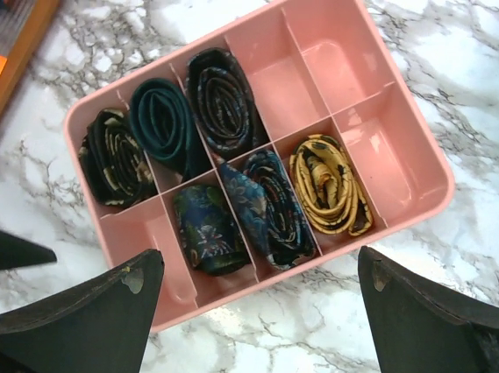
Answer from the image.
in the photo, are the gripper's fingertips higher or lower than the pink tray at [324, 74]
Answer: lower
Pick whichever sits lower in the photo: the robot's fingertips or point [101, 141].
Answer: the robot's fingertips
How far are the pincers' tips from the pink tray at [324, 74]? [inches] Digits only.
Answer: 11.8
